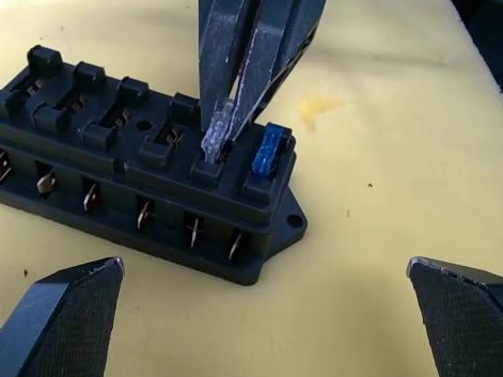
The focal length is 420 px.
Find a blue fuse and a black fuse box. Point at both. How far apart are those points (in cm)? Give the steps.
Blue fuse: pixel (264, 158), depth: about 10.8 cm
Black fuse box: pixel (95, 153), depth: about 11.5 cm
Difference in the image plane: about 4.5 cm
Depth difference = 11.5 - 10.8 = 0.7 cm
Total distance = sqrt(difference in the image plane^2 + depth difference^2) = sqrt(4.5^2 + 0.7^2) = 4.6 cm
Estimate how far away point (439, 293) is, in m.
0.090
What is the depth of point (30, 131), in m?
0.118
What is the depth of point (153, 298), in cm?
12.1
